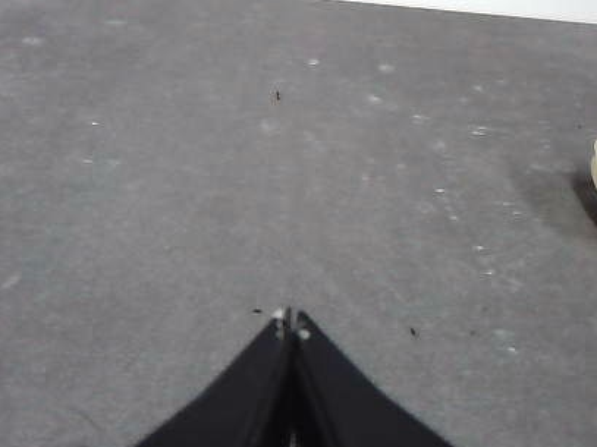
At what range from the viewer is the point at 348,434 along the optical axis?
0.086 m

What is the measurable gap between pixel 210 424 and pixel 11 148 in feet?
1.185

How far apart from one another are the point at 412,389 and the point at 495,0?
56.9 centimetres

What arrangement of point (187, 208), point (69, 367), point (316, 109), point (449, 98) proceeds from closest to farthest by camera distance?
1. point (69, 367)
2. point (187, 208)
3. point (316, 109)
4. point (449, 98)

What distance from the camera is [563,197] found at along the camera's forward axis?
42.1 cm

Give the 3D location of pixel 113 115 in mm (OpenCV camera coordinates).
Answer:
(-127, -74, 453)

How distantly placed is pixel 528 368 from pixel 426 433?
8.86 inches

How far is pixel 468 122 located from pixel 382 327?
0.809 feet

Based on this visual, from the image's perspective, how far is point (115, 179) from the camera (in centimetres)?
38.5

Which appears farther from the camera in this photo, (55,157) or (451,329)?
(55,157)

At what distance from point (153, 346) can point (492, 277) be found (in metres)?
0.174

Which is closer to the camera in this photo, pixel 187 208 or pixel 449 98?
pixel 187 208

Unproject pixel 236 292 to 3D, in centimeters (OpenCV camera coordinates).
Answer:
(-2.9, 3.2, 31.4)

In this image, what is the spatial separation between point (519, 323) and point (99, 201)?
0.227 metres

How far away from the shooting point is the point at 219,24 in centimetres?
62.6

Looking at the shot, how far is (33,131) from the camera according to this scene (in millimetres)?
423

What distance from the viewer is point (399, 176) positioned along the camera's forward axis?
0.420 m

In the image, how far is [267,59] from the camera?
0.563m

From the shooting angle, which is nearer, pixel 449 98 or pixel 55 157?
pixel 55 157

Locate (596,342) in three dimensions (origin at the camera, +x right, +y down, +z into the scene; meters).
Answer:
(0.137, 0.055, 0.313)

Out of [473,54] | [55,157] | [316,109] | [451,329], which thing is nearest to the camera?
[451,329]

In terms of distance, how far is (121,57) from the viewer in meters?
0.535

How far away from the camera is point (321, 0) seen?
0.719m
